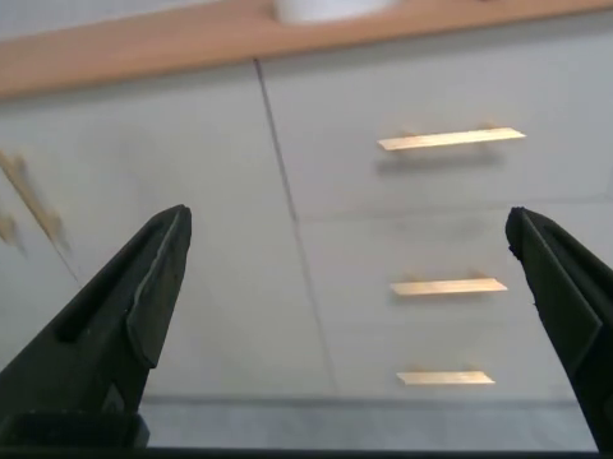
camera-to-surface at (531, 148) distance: 47.2 centimeters
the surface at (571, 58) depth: 40.8 centimeters
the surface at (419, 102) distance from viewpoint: 45.5 centimeters
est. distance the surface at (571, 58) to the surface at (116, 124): 50.9 centimeters
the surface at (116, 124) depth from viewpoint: 51.0 centimeters
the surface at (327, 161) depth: 51.3 centimeters
